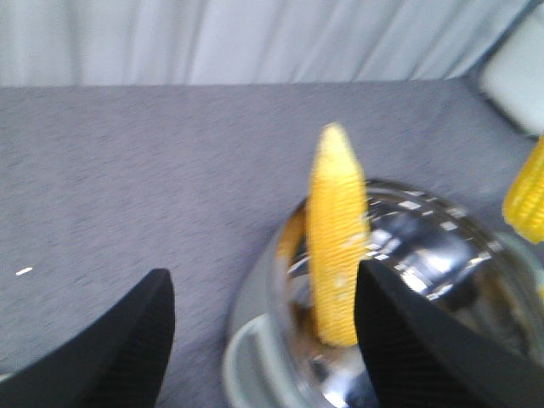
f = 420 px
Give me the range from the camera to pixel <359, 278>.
Looks like 11.5cm.
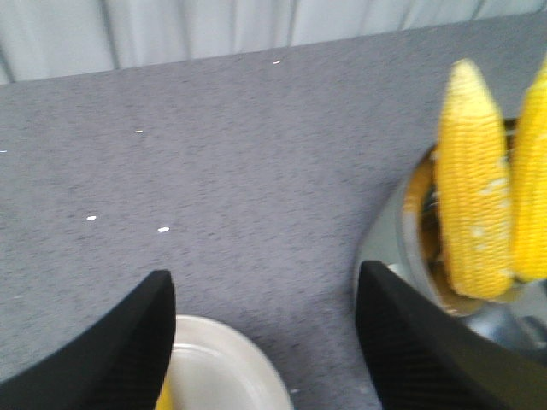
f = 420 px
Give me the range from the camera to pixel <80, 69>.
Looks like 55.8cm.
